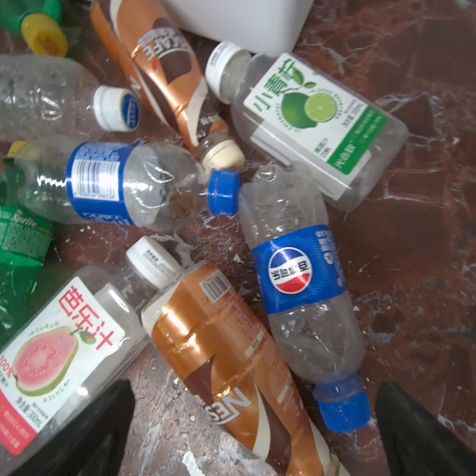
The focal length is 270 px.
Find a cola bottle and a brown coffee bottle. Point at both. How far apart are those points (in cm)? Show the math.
Cola bottle: at (300, 280), depth ≈ 15.8 cm
Brown coffee bottle: at (221, 350), depth ≈ 14.9 cm
Difference across the image ≈ 5.7 cm
Depth difference = 15.8 - 14.9 = 0.9 cm
Total distance = sqrt(difference across the image^2 + depth difference^2) = sqrt(5.7^2 + 0.9^2) = 5.8 cm
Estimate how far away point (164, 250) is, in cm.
19.7
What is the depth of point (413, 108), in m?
0.234
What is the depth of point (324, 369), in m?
0.156
